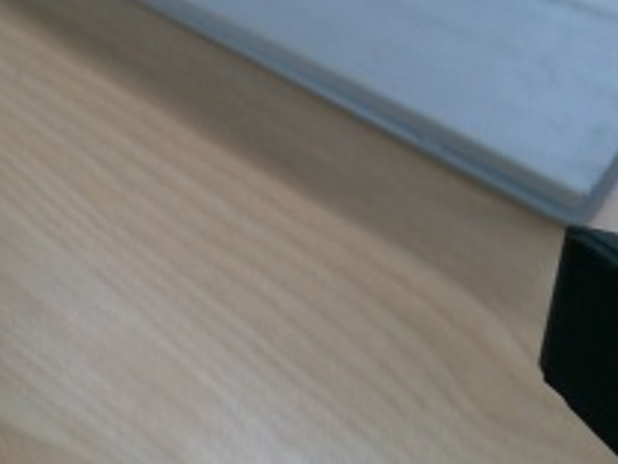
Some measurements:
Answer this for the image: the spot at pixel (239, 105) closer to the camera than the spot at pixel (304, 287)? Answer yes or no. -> No.
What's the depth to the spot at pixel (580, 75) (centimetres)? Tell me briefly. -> That's 28.4 cm.
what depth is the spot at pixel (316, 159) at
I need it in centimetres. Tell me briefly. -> Close to 25.6 cm.
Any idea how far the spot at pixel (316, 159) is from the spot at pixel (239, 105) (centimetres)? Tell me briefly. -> The distance is about 4.5 cm.
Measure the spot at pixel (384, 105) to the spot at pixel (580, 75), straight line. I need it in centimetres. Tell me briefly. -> Straight line: 8.3 cm.
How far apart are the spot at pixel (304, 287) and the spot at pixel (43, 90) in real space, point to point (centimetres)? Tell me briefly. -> Somewhere around 15.0 cm.
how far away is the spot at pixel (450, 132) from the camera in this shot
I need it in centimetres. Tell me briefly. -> It's roughly 25.3 cm from the lens.
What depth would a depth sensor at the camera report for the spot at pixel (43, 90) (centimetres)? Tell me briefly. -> I'd estimate 26.9 cm.
